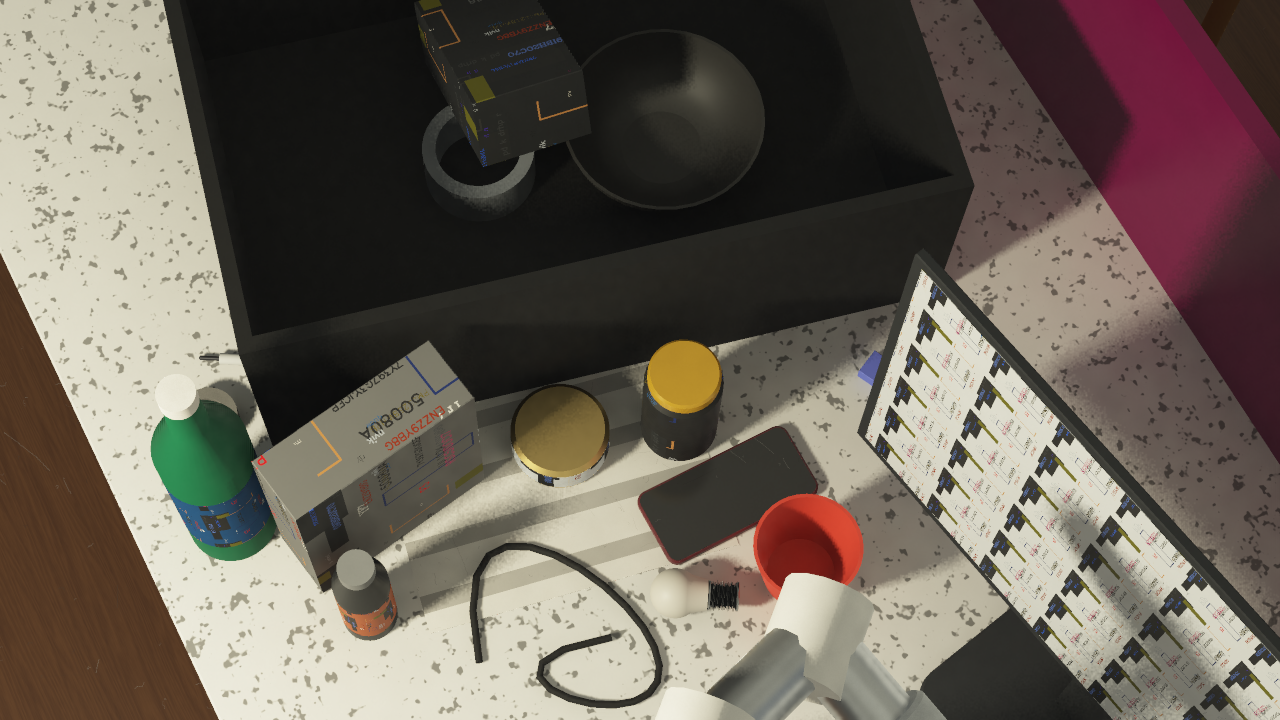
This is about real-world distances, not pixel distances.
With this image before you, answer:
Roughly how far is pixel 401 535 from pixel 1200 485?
2.266ft

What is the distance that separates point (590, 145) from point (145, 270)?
41.2 centimetres

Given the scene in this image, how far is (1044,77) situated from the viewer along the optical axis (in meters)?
2.104

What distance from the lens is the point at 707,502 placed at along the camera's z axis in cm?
197.6

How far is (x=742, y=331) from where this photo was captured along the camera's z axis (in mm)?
2024

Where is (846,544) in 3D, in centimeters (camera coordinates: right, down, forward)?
(17.2, 15.4, 192.6)

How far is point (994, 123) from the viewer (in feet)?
6.979

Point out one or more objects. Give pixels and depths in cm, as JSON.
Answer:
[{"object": "jar", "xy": [681, 400], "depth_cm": 187.9}, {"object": "box", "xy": [374, 463], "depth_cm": 178.0}]

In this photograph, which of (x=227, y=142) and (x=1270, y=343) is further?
(x=227, y=142)

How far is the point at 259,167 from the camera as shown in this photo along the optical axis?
2.090 m

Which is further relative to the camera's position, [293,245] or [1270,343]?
[293,245]

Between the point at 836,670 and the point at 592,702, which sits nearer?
the point at 836,670

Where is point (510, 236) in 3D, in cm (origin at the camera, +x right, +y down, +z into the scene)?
(-11.6, -11.1, 207.0)

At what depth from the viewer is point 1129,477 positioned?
1.504 m

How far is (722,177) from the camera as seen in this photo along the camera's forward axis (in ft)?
6.804

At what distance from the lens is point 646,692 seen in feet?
6.286

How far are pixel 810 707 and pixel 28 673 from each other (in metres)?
1.017

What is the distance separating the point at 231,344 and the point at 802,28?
1.981ft
